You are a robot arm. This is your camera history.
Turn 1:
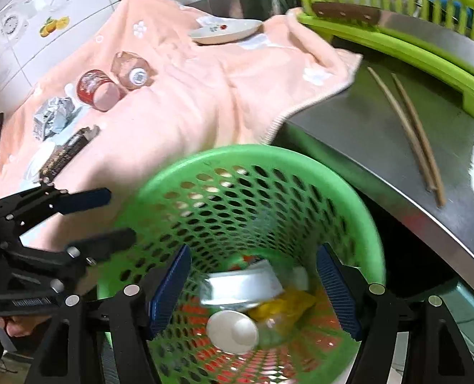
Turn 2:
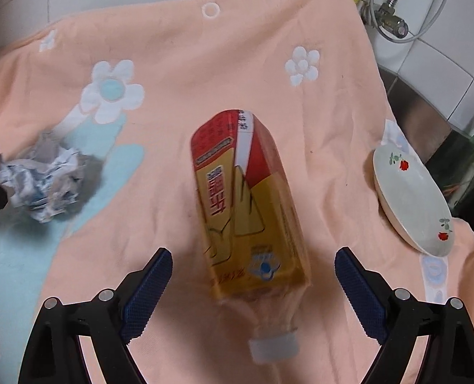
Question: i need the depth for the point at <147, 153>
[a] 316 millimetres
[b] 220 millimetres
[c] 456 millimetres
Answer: [b]

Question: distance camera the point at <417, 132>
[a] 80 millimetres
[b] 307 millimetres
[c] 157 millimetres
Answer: [b]

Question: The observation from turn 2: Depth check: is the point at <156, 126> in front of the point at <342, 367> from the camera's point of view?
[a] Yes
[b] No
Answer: [b]

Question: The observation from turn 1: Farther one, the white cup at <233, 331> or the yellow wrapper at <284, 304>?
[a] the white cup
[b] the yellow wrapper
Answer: [b]

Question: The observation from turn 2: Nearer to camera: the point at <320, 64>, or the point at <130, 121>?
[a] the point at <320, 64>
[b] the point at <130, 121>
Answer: [a]

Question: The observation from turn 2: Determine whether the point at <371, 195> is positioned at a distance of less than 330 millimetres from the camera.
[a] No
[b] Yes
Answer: [b]

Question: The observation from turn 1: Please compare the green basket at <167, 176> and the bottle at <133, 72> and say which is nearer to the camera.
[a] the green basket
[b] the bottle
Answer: [a]

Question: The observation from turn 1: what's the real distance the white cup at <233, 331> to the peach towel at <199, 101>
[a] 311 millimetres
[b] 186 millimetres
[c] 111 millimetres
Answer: [a]

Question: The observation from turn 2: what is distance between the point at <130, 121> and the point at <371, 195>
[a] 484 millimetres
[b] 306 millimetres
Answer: [b]

